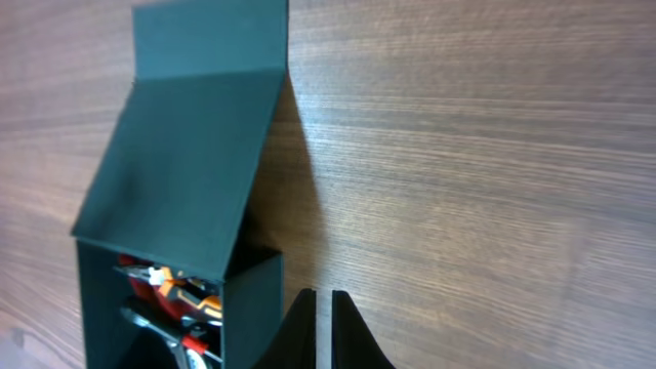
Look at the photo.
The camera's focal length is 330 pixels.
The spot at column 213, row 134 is 3cm above the table.
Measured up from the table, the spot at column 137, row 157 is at 4cm.
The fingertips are 17cm off the table.
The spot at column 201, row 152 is 4cm above the table.
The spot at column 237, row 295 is 6cm above the table.
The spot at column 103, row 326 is 6cm above the table.
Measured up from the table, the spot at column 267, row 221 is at 0cm.
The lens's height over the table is 25cm.
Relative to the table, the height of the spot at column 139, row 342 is 2cm.
